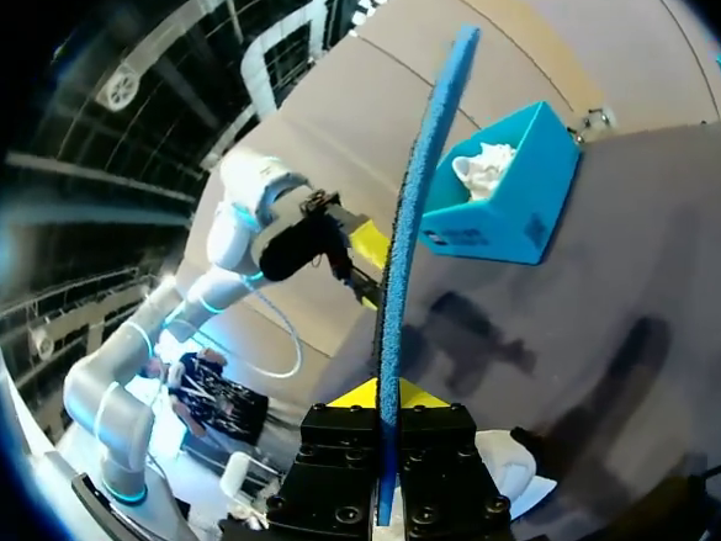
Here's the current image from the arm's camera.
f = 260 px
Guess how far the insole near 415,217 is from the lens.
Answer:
About 7.4 centimeters from the camera.
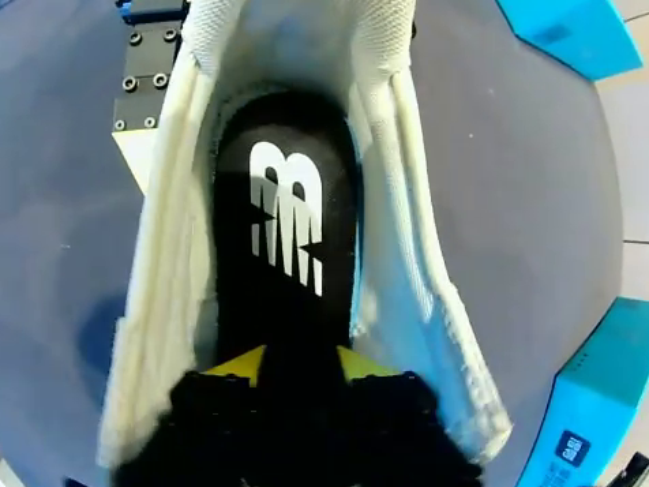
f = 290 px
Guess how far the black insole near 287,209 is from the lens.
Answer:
About 10.9 centimeters from the camera.
